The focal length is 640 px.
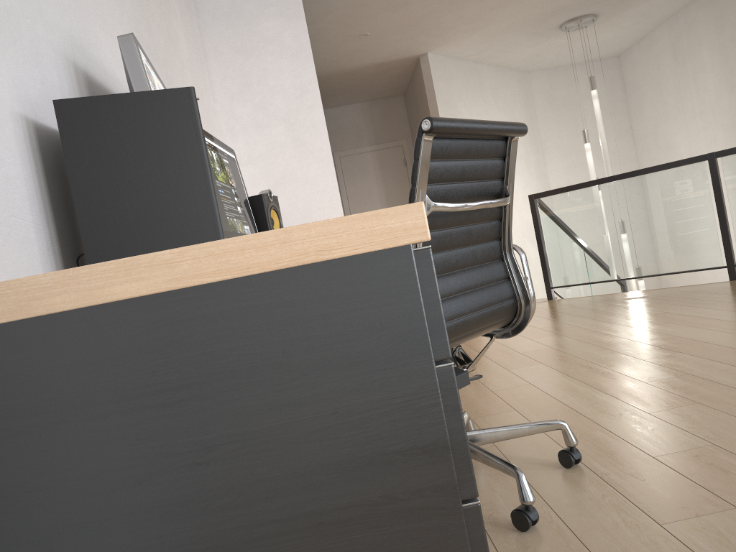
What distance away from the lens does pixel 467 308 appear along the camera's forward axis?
1.67 m

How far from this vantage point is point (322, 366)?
663 mm

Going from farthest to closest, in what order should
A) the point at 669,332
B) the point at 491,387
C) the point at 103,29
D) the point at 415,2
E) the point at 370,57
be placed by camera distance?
the point at 370,57 > the point at 415,2 > the point at 669,332 > the point at 491,387 > the point at 103,29

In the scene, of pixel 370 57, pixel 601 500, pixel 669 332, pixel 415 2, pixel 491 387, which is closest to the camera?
pixel 601 500

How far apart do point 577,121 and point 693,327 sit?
18.1 ft

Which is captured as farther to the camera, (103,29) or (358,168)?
(358,168)

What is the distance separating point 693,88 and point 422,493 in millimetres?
7524

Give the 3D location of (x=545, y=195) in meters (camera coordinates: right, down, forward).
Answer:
(1.62, -0.74, 5.83)

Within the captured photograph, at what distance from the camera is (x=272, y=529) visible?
0.66 m

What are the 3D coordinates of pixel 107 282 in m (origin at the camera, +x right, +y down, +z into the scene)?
(-0.27, 0.01, 0.65)

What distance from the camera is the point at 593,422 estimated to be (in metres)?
2.19

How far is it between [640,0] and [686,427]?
5635 mm

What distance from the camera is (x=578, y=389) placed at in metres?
2.66

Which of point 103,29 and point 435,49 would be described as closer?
point 103,29

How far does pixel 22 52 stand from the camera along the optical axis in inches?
46.5

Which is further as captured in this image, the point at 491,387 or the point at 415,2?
the point at 415,2

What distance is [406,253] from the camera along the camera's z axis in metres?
0.67

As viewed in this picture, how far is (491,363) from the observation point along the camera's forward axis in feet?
11.7

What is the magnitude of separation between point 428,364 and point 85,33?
1.37 metres

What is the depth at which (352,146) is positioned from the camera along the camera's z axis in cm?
823

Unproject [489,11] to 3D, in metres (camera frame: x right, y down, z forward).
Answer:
(1.11, -2.40, 5.78)

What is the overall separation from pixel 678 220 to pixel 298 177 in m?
3.26

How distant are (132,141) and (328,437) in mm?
735
